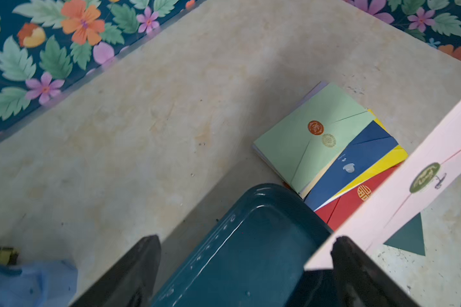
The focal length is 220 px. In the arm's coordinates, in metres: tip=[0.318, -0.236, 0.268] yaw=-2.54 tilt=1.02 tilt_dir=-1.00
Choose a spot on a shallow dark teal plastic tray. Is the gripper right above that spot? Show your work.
Shallow dark teal plastic tray: pixel (251, 264)
Spot straight below the gripper: (242, 259)
Error right in the image ≈ 0.012 m
Error up in the image ≈ -0.005 m
Image right, in the arm's axes = (cos(yaw), sin(yaw)) = (cos(-2.54), sin(-2.54)) = (-0.824, -0.566)
Image up, in the arm's axes = (-sin(yaw), cos(yaw)) = (0.566, -0.824)
Move = error right × image right + error up × image up = 0.012 × (-0.824, -0.566) + (-0.005) × (0.566, -0.824) = (-0.013, -0.003) m
Goal = tip + move = (0.318, -0.236) + (-0.013, -0.003) = (0.305, -0.239) m
Length of the move = √((-0.013)² + (-0.003)²) = 0.013 m
Lined up (within 0.02 m)? 0.013 < 0.02, so yes
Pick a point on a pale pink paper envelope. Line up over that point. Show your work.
Pale pink paper envelope: pixel (435, 165)
Spot straight below the gripper: (242, 259)
Error right in the image ≈ 0.147 m
Error up in the image ≈ 0.055 m
Image right, in the arm's axes = (cos(yaw), sin(yaw)) = (cos(-2.54), sin(-2.54)) = (-0.824, -0.566)
Image up, in the arm's axes = (-sin(yaw), cos(yaw)) = (0.566, -0.824)
Move = error right × image right + error up × image up = 0.147 × (-0.824, -0.566) + 0.055 × (0.566, -0.824) = (-0.090, -0.129) m
Goal = tip + move = (0.318, -0.236) + (-0.090, -0.129) = (0.228, -0.365) m
Length of the move = √((-0.090)² + (-0.129)²) = 0.157 m
Lined up already (within 0.02 m)? 0.157 ≥ 0.02, so no
